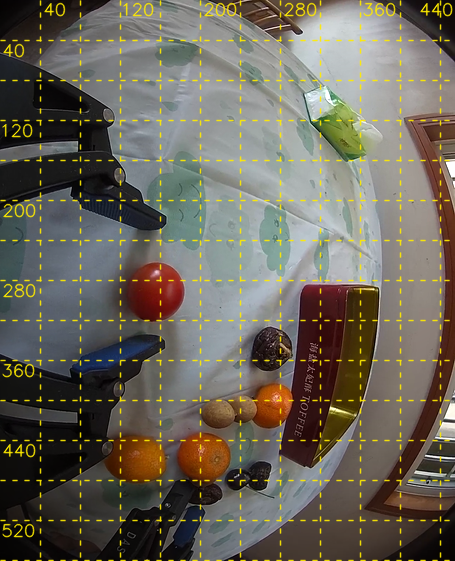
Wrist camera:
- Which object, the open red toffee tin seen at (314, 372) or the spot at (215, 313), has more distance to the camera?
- In terms of distance to the camera, between the open red toffee tin seen at (314, 372) and the spot at (215, 313) the larger belongs to the open red toffee tin seen at (314, 372).
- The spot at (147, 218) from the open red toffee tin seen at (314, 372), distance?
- The spot at (147, 218) and the open red toffee tin seen at (314, 372) sit about 20.6cm from each other.
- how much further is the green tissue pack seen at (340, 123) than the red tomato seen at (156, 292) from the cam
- The difference in camera distance, the green tissue pack seen at (340, 123) minus the red tomato seen at (156, 292), is 13.5cm.
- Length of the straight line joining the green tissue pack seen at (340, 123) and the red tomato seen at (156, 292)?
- The red tomato seen at (156, 292) lies at a distance from the green tissue pack seen at (340, 123) of about 37.5cm.
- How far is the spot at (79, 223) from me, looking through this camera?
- From the lens, the spot at (79, 223) is about 9.7cm away.
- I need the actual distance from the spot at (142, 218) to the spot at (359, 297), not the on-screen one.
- The distance from the spot at (142, 218) to the spot at (359, 297) is 32.5cm.
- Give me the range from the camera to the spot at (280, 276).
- The spot at (280, 276) lies at roughly 19.3cm from the camera.
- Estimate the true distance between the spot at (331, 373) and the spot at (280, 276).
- The real-world distance between the spot at (331, 373) and the spot at (280, 276) is approximately 11.0cm.
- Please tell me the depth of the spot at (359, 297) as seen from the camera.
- From the lens, the spot at (359, 297) is about 28.6cm away.
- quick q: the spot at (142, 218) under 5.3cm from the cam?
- Nope
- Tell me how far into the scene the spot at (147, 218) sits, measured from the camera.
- The spot at (147, 218) has a depth from the camera of 10.1cm.
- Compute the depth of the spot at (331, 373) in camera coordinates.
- The spot at (331, 373) appears at a camera distance of 17.8cm.
